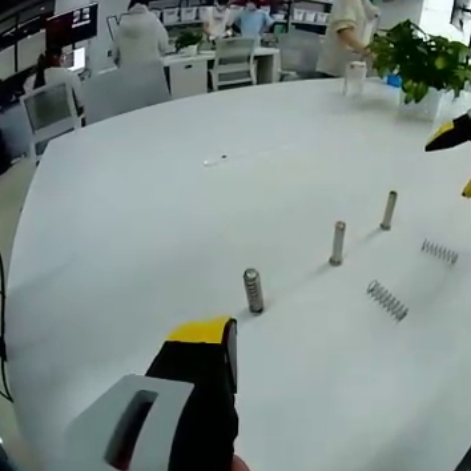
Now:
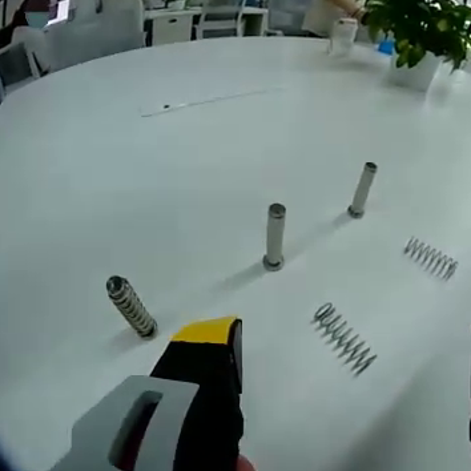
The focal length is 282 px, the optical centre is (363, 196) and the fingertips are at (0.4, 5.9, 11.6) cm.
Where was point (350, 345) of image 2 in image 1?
[391, 304]
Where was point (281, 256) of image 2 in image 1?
[341, 256]
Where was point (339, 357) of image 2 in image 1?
[386, 313]
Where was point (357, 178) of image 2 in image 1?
[384, 203]
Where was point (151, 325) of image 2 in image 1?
[261, 304]
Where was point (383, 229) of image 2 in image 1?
[406, 236]
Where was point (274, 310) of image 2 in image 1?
[340, 290]
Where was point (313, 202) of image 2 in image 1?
[355, 221]
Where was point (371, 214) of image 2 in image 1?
[396, 228]
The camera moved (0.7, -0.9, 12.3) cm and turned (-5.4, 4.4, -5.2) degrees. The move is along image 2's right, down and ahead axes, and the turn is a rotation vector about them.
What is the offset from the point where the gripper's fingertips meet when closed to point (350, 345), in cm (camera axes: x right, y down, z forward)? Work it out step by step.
Same point in image 1: (391, 304)
Lens distortion: significant, but it mostly cancels in the depth
With the camera's turn undone = (391, 304) rotated by (5.4, -4.4, 5.2) degrees = (360, 275)
Shift in y = 275 - 345 = -70 px
Pixels from centre = 275 - 196 = 79 px
Depth = (focal length * move down - pixels from centre * move ahead) / shift = (282 * (-0.9) - 79 * 12.3) / (-70) = (-253.8 - 971.7) / (-70) = -1225.5 / (-70) = 17.5 cm
Right of the camera ≈ -0.9 cm
Down from the camera ≈ 10.3 cm
Offset = (right, down, depth) - fingertips = (-0.9, 10.3, 17.5) - (0.4, 5.9, 11.6) = (-1.3, 4.4, 5.9) cm
Would the fingertips close on that exact spot? no
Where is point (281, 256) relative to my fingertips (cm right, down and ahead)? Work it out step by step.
Same point in image 1: (341, 256)
Lens distortion: too large to triangulate
Depth by eye ≈ 20.7 cm
Right of the camera ≈ -6.3 cm
Down from the camera ≈ 4.6 cm
Offset = (right, down, depth) - fingertips = (-6.3, 4.6, 20.7) - (0.4, 5.9, 11.6) = (-6.7, -1.3, 9.1) cm
Would the fingertips close on that exact spot? no
